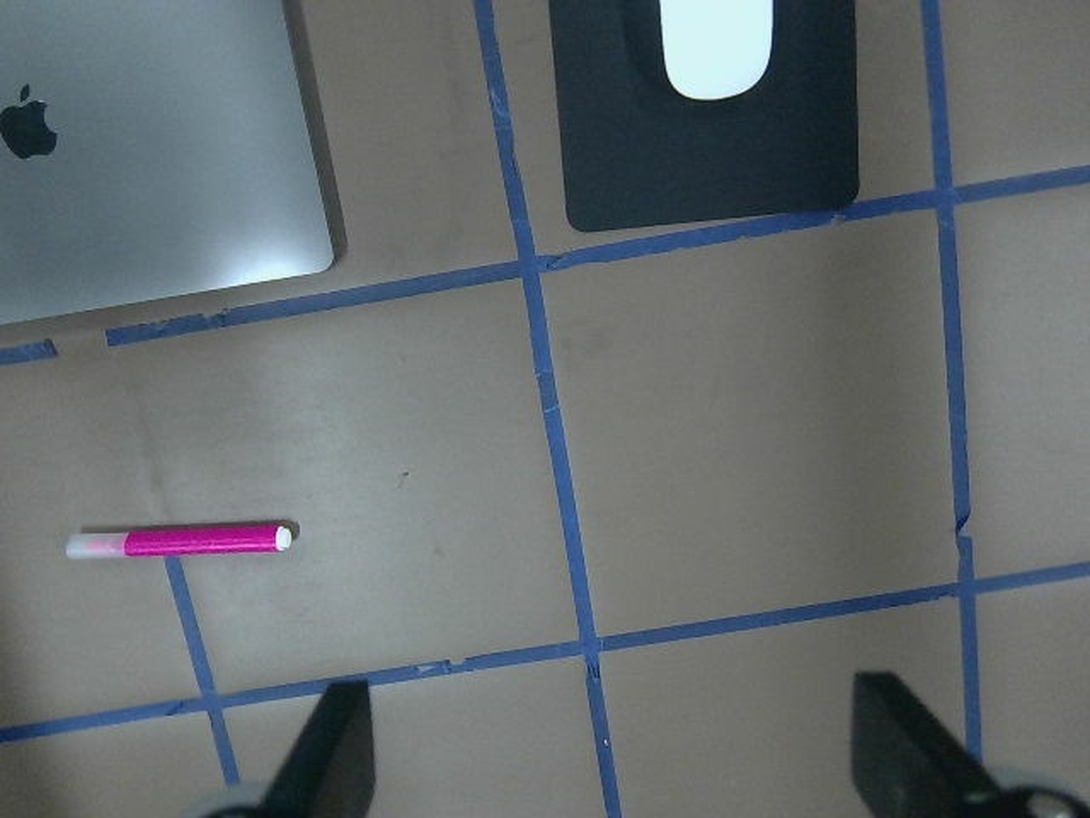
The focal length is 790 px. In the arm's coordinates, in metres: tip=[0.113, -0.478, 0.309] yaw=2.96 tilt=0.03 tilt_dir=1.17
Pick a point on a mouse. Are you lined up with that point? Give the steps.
Mouse: pixel (717, 41)
Where the gripper would land: (572, 433)
Offset right in the image ≈ 0.079 m
Offset up in the image ≈ 0.211 m
Image right, in the arm's axes = (cos(yaw), sin(yaw)) = (cos(2.96), sin(2.96)) = (-0.984, 0.181)
Image up, in the arm's axes = (-sin(yaw), cos(yaw)) = (-0.181, -0.984)
Move = offset right × image right + offset up × image up = 0.079 × (-0.984, 0.181) + 0.211 × (-0.181, -0.984) = (-0.116, -0.193) m
New position = tip + move = (0.113, -0.478) + (-0.116, -0.193) = (-0.003, -0.671) m
Length of the move = √((-0.116)² + (-0.193)²) = 0.225 m
Lined up (within 0.02 m)? 0.225 ≥ 0.02, so no
